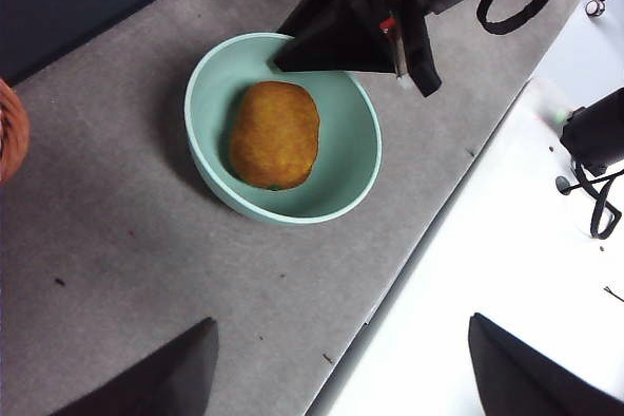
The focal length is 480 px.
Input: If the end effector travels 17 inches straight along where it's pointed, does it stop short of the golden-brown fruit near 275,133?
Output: no
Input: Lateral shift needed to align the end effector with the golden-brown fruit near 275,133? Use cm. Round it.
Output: 4 centimetres left
